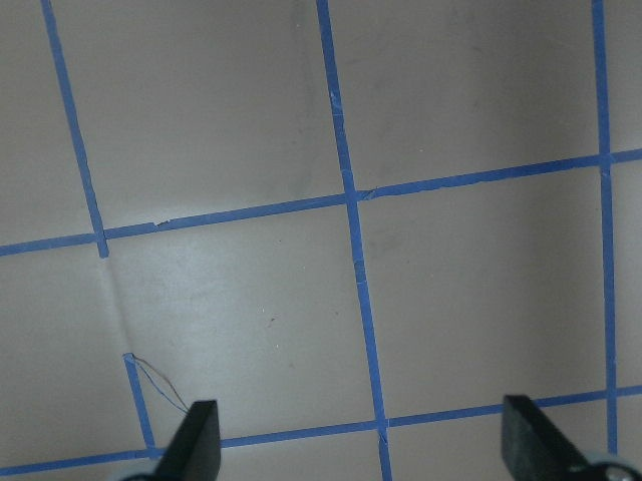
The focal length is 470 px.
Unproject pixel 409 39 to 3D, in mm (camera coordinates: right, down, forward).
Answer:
(77, -178, 413)

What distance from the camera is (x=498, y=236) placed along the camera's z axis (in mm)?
447

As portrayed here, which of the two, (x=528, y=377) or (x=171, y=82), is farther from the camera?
(x=528, y=377)

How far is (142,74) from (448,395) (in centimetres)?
43.0

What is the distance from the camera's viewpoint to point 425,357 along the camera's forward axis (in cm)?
47.2

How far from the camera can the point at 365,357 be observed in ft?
1.55

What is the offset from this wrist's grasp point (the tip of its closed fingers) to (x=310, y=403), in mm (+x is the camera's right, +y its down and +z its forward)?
(-25, 112, 324)

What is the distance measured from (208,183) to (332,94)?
0.467 ft

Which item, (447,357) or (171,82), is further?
(447,357)

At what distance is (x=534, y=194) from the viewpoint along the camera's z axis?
0.44 meters

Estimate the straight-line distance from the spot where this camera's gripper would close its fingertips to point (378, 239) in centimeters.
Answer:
29.8

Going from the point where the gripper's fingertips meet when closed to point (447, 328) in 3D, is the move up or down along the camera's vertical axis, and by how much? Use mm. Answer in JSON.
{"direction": "down", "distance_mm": 30}

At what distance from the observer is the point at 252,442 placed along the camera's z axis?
49.5cm

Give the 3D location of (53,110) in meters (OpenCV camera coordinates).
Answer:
(-0.249, -0.120, 0.430)

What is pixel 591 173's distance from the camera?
43.3 centimetres

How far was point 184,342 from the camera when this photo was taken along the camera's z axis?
1.553ft

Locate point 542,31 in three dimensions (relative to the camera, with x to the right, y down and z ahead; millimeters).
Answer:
(193, -184, 409)

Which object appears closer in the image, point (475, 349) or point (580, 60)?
point (580, 60)

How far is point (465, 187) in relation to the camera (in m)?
0.44

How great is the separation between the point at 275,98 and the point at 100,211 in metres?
0.20

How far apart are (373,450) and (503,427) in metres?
0.39

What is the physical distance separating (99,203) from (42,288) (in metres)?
0.11

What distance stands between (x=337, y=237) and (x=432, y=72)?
17.3cm

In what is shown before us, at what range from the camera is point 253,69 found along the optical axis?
16.53 inches

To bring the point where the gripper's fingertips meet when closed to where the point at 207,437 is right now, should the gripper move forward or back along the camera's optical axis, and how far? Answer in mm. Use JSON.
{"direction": "back", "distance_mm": 29}
